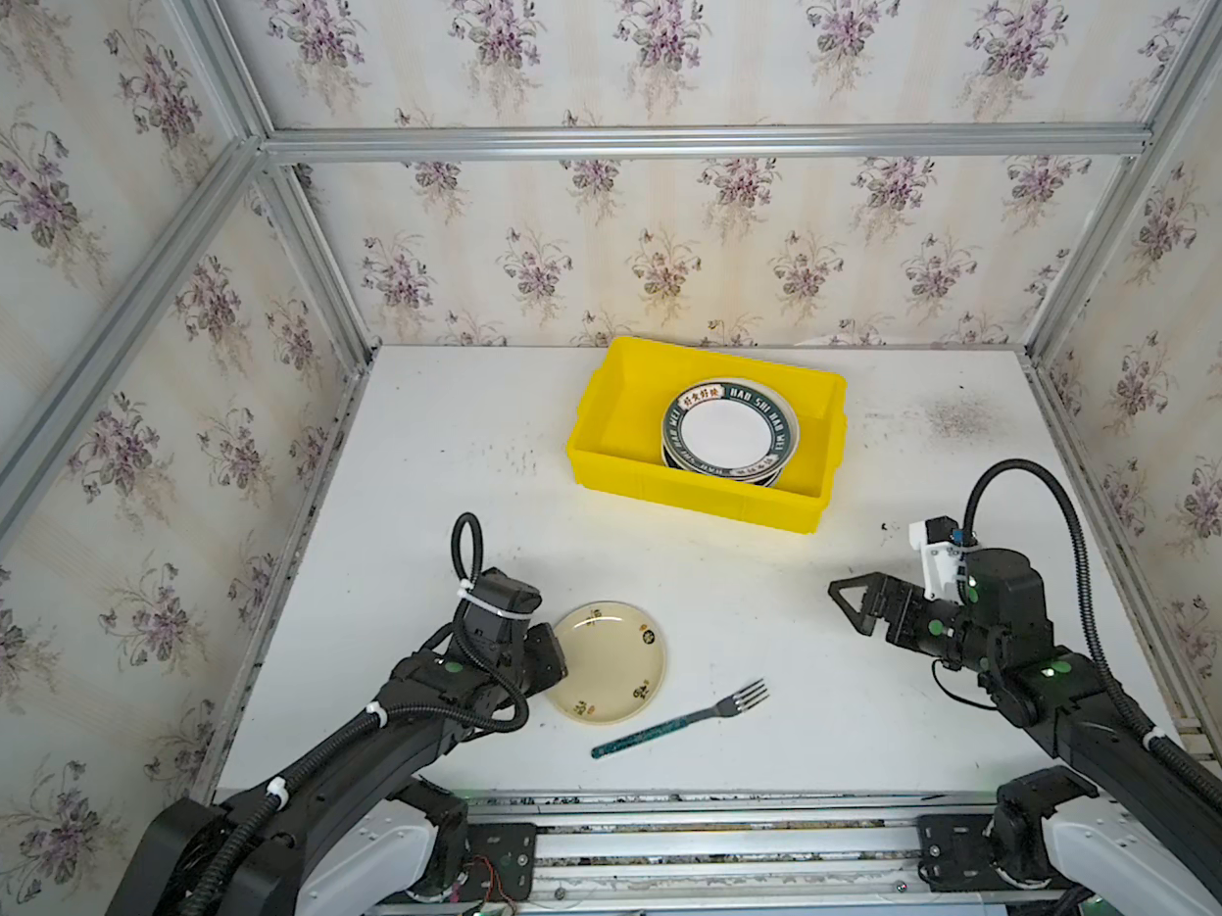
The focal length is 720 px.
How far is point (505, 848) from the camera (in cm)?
74.4
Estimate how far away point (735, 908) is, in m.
0.722
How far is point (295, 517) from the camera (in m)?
1.066
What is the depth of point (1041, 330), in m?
1.254
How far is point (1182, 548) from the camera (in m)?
0.965
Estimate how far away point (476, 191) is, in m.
1.098
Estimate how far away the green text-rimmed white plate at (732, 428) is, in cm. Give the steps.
Edges: (665, 415), (799, 441)
Actual size ≈ 19.6 cm
Size in the image = √((799 − 665)² + (441 − 415)²) = 136 px
Depth = focal length × actual size / size in the image = 720 × 19.6 / 136 = 103.8 cm
